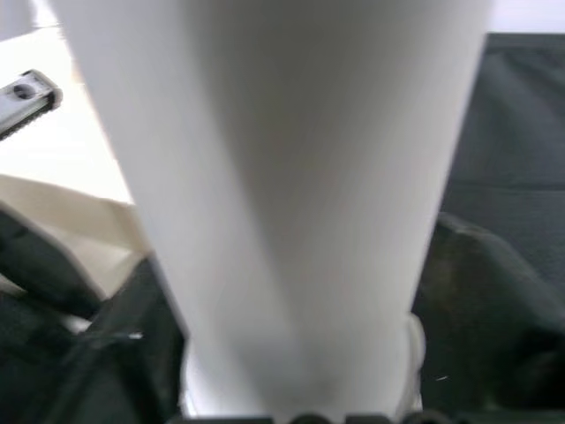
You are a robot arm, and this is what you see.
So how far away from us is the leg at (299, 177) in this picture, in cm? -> Approximately 5.0 cm.
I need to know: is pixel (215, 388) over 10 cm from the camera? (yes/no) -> no
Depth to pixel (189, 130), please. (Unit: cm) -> 5.1 cm or so.
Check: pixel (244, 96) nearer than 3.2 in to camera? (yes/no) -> yes
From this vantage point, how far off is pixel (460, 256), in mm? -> Maybe 68 mm.
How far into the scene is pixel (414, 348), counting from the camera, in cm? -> It's roughly 6.6 cm from the lens.
